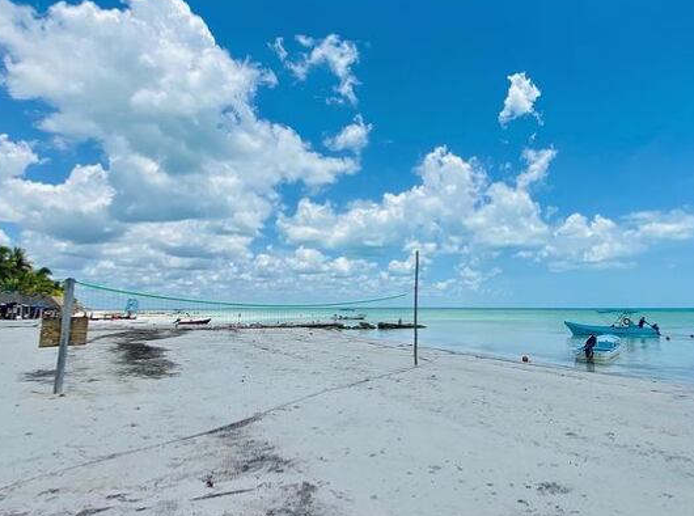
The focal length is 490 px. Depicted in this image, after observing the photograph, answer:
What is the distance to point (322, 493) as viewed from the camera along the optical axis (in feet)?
17.4

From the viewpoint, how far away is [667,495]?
207 inches

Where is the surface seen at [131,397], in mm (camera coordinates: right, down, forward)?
(-4256, 2778, 10594)

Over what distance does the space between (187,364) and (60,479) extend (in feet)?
37.2

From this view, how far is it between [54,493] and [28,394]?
20.6ft

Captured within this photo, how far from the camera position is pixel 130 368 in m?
15.4

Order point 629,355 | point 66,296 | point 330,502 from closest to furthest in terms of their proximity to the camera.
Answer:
point 330,502 → point 66,296 → point 629,355

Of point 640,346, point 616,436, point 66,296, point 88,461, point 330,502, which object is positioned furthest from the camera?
point 640,346

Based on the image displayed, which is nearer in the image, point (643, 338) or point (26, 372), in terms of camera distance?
point (26, 372)

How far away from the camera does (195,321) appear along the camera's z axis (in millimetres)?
60907

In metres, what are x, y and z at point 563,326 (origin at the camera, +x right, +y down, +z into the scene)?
(31.39, 9.94, 68.59)

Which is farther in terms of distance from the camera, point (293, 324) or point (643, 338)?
point (293, 324)

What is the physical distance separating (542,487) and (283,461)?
3.07 metres

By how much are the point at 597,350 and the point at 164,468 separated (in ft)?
83.2

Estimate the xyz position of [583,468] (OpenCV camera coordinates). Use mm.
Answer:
(3011, 2657, 6123)

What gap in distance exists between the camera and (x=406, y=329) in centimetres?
6240

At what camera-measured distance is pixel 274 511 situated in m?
4.83

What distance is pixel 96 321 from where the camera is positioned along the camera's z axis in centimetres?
5849

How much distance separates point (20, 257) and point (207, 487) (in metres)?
84.8

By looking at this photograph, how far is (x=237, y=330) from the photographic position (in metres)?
43.3

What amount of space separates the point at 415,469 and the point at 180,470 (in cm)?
271

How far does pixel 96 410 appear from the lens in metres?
9.16

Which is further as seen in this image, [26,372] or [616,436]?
[26,372]
